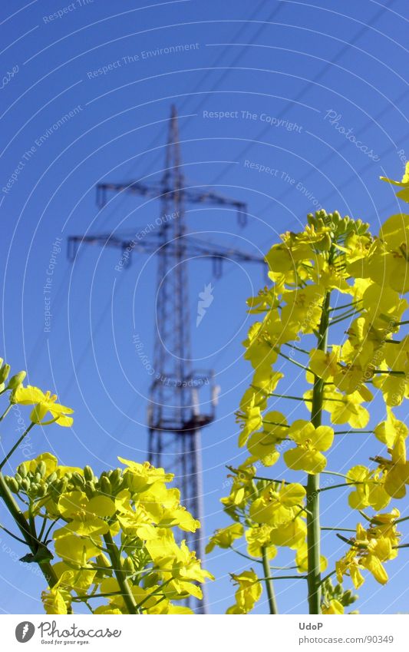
the point at (258, 401) minus the point at (396, 287) depth (centimetres) = 7
camera-to-yellow flower cluster near (98, 530) distance (centimetres) = 44
the green stem near (315, 479) distance from lens (centimetres) = 47
the point at (402, 232) camera depth (centimetres) = 43
